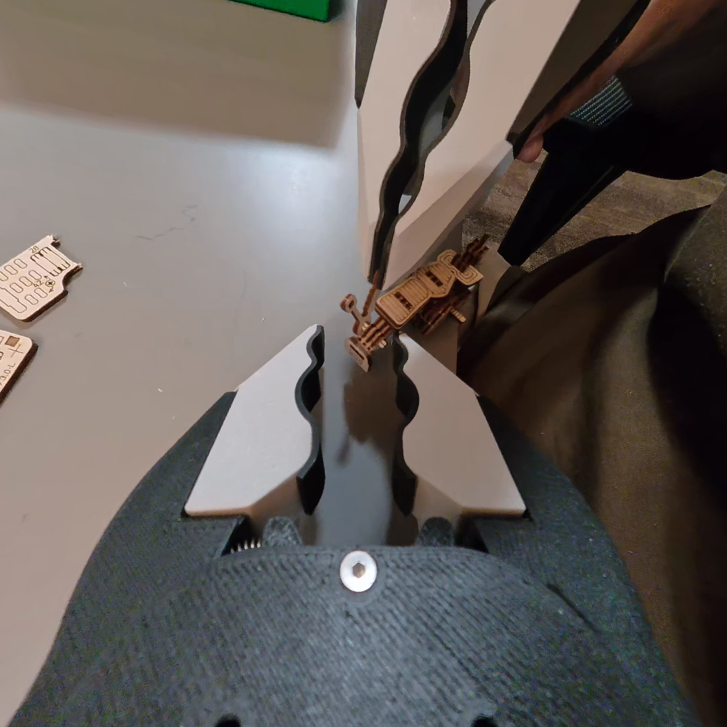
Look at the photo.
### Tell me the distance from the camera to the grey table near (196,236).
Its depth is about 6.6 in.

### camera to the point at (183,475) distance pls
It's roughly 2.7 in from the lens.

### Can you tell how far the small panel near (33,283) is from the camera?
The camera is 5.6 in from the small panel near (33,283).

